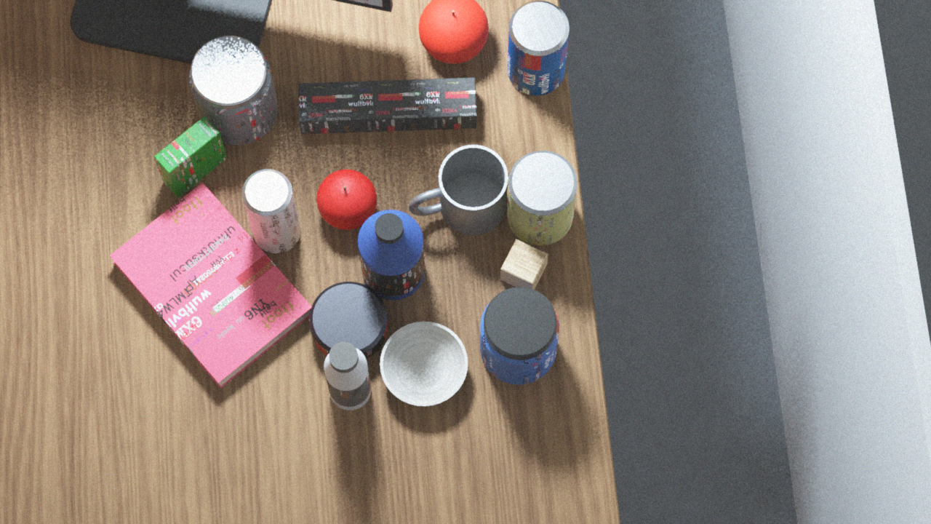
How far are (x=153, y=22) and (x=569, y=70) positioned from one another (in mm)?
907

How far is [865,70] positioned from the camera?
2.392 meters

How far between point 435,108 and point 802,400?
0.762 meters

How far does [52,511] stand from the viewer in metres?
2.393

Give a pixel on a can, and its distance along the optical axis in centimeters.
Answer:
(349, 318), 242.3 centimeters

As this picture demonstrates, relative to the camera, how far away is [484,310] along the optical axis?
7.784ft

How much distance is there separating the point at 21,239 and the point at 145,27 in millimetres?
283

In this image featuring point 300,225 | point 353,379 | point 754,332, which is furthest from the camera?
point 754,332

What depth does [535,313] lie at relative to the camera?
2.351m

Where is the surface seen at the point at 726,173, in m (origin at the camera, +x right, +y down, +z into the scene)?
(0.381, -0.129, 3.257)

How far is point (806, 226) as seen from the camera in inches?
111.19

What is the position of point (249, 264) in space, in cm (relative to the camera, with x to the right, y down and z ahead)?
(-23.8, 0.3, 245.4)

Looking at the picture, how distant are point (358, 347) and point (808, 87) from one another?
0.690 metres

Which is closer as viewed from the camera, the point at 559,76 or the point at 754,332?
the point at 559,76

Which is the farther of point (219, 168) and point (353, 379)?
point (219, 168)

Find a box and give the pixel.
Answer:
(190,156)

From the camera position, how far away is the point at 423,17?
251.1cm

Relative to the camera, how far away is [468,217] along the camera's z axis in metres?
2.435

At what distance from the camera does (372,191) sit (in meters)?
2.456
